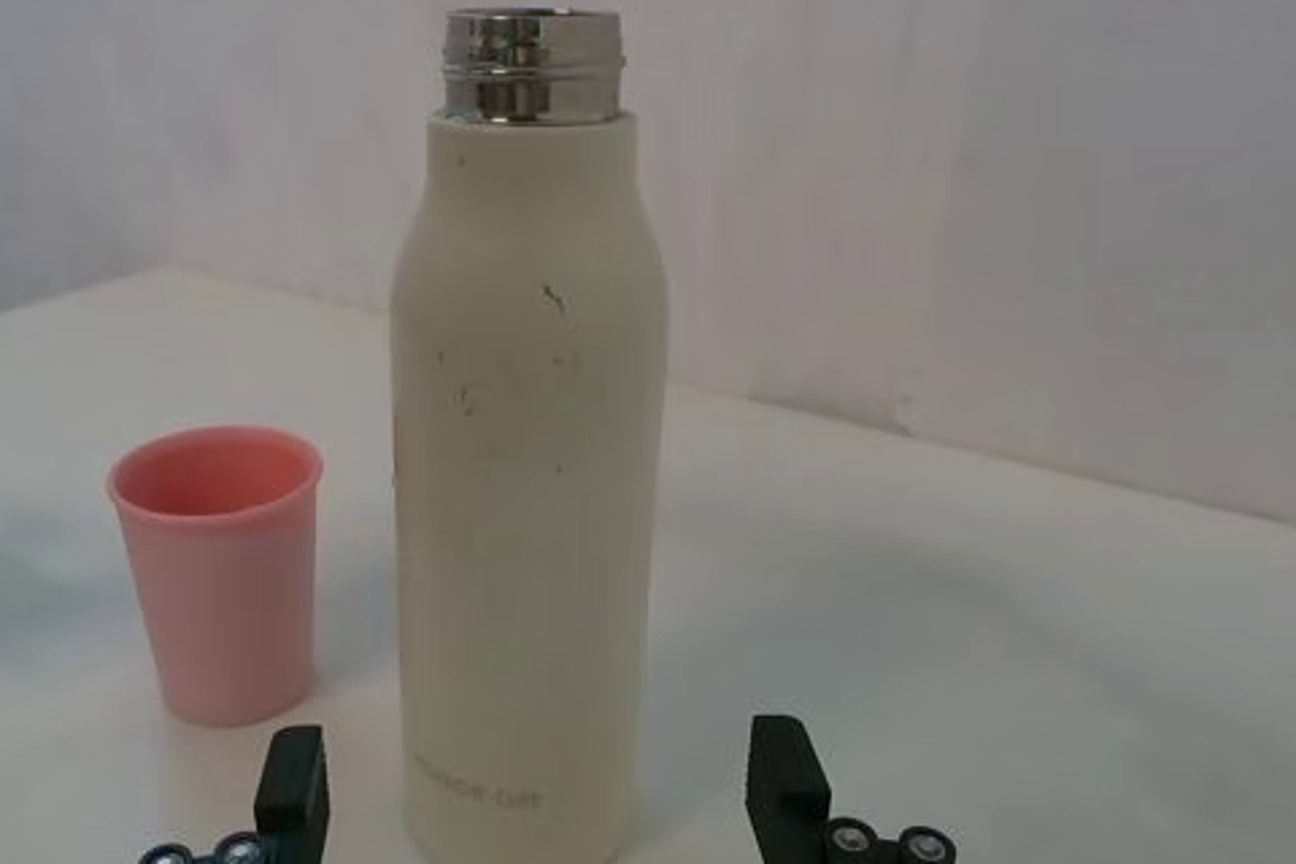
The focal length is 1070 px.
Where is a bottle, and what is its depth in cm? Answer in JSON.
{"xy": [527, 292], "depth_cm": 21.6}
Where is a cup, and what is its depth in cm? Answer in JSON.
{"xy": [252, 584], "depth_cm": 32.8}
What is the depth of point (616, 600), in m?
0.248
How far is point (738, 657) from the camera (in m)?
0.389
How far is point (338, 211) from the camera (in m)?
0.726
